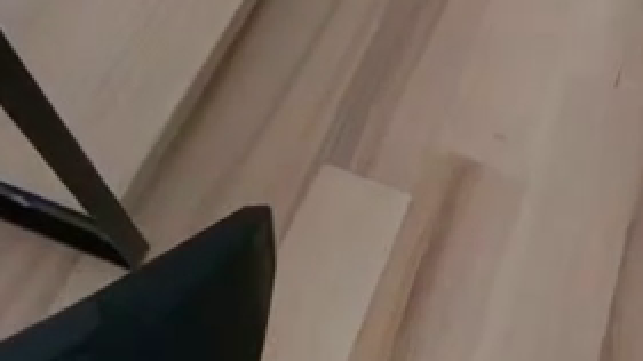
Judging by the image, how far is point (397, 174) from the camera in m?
0.327

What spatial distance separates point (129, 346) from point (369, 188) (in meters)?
0.259

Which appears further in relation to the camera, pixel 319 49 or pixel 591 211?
pixel 319 49

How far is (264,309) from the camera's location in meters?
0.105

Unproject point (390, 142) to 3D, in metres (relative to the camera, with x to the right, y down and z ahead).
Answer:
(0.032, -0.017, 0.334)

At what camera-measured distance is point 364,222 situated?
1.044 feet

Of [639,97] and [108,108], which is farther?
[639,97]

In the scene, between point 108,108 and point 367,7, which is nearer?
point 108,108

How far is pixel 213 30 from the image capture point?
30.7 cm

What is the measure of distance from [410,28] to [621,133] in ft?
0.374

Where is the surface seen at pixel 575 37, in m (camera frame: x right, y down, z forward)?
(0.128, -0.072, 0.357)

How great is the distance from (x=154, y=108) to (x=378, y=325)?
121mm

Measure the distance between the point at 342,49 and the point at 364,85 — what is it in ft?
0.077

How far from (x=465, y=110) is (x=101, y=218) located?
16.5 cm

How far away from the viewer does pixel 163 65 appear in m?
0.300

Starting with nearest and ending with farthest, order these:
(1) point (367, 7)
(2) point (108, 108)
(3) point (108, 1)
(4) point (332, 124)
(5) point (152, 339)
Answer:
(5) point (152, 339)
(2) point (108, 108)
(3) point (108, 1)
(4) point (332, 124)
(1) point (367, 7)

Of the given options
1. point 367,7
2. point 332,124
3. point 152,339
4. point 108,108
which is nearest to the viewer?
point 152,339

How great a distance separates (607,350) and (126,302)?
0.260 metres

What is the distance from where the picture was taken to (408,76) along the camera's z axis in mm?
349

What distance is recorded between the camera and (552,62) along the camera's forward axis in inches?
13.82

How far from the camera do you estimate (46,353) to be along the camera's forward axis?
6.8 cm

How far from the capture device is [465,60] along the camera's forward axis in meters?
0.352

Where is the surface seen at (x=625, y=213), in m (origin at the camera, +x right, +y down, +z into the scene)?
(0.135, 0.015, 0.316)
